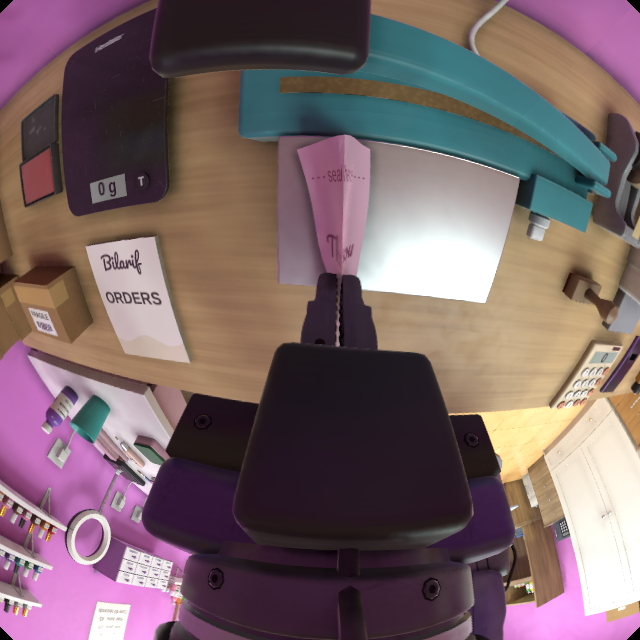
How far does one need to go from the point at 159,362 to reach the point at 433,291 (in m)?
0.381

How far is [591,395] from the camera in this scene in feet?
1.159

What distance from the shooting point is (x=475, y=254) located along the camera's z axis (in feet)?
0.591

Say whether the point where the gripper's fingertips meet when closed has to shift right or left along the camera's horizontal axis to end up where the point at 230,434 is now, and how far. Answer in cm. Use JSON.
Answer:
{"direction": "left", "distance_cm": 3.2}

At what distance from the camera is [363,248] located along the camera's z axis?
0.614 feet

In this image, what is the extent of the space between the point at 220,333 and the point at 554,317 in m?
0.442

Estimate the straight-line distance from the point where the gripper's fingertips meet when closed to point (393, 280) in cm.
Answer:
5.6

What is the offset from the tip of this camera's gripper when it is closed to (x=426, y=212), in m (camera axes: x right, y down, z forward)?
(0.063, -0.054, 0.001)

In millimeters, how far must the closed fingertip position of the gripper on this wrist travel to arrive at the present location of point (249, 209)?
128

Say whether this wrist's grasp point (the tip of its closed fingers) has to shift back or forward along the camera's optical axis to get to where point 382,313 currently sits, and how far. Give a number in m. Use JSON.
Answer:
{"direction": "forward", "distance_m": 0.115}

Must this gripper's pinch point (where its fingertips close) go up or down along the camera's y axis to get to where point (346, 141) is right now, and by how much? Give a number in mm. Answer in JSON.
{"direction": "up", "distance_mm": 62}

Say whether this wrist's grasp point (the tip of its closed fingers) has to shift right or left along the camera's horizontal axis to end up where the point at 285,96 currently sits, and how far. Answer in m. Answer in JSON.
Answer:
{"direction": "left", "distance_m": 0.034}

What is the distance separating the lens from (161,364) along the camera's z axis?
35.7 centimetres

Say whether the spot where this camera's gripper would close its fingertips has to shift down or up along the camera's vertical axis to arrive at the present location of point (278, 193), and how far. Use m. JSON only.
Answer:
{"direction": "up", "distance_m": 0.066}

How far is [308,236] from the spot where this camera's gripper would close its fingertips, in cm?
4.7

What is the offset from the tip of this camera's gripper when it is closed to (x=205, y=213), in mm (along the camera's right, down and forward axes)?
(-124, -83, 64)

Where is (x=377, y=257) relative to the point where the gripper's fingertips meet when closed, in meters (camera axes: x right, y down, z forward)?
(0.031, -0.024, 0.023)

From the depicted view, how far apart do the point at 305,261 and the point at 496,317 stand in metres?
0.238

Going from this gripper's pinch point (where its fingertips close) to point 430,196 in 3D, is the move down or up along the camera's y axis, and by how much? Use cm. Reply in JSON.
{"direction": "up", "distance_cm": 6.4}

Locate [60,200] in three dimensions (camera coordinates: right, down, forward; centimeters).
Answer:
(-35.2, -16.2, 21.3)
